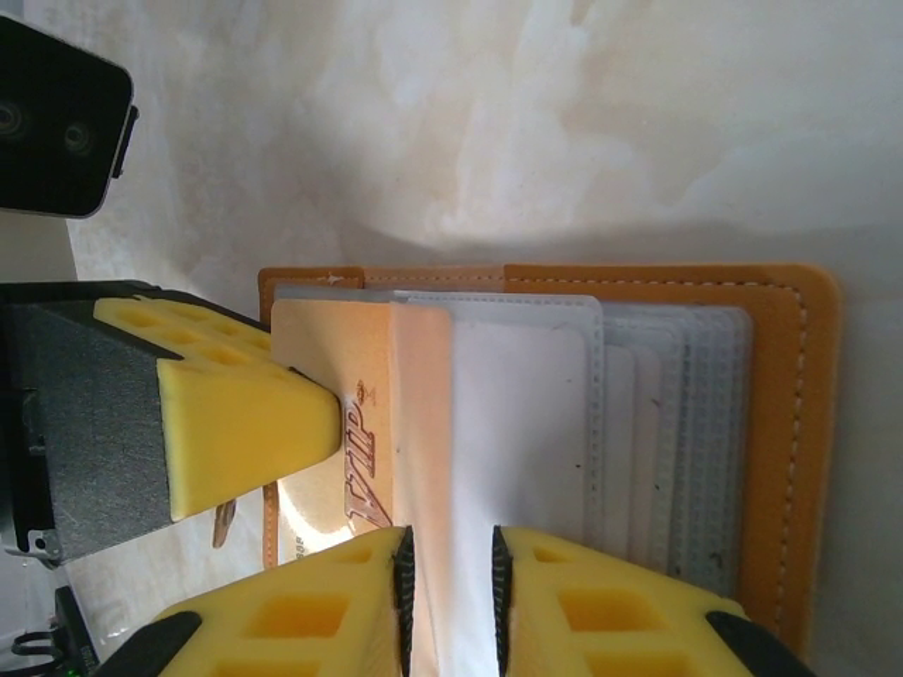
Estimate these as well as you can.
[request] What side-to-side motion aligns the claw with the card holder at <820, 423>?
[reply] right by 5.1 centimetres
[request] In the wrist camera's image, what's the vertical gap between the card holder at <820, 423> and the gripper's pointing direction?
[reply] up by 2.9 centimetres
